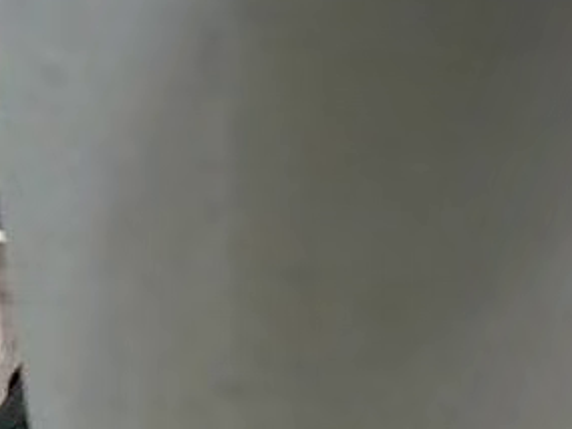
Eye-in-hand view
<question>Distance of the spot at pixel (425, 59) from the lens in inches?</question>
<answer>1.7 inches</answer>
<question>Distance of the spot at pixel (389, 63) from the lens in inches?</question>
<answer>1.7 inches</answer>
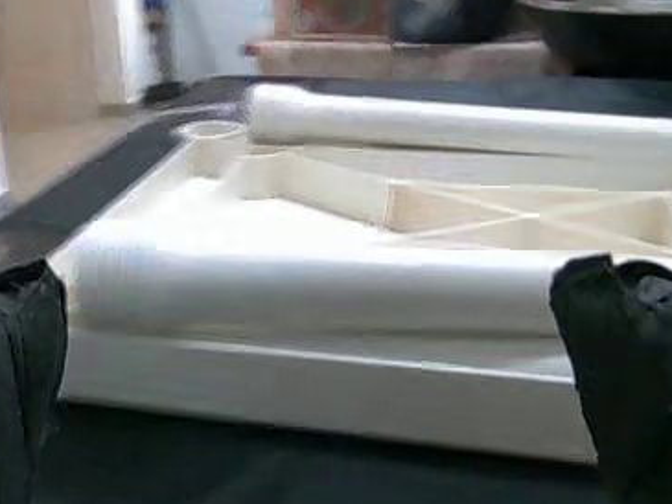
<question>Distance of the spot at pixel (256, 168) from the lens in inches?</question>
<answer>21.8 inches</answer>
<question>Distance of the spot at pixel (6, 471) from the lens in inches?</question>
<answer>3.0 inches</answer>
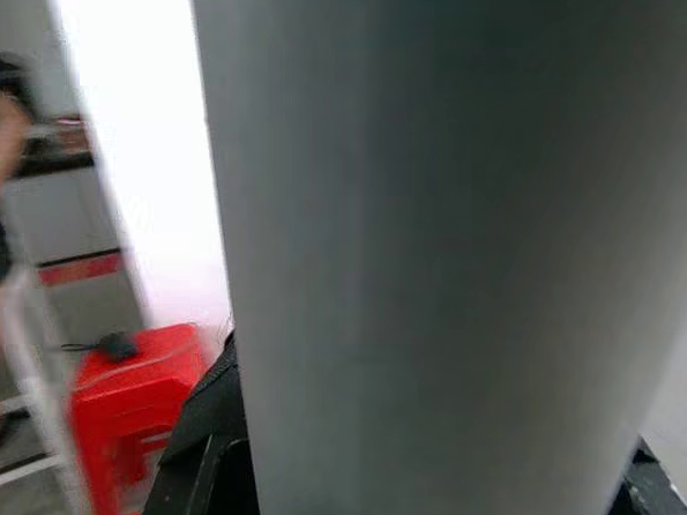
<question>Distance of the spot at pixel (446, 202) from the lens in inches?</question>
<answer>1.7 inches</answer>
<question>Distance of the spot at pixel (460, 209) from the lens in inches?</question>
<answer>1.7 inches</answer>
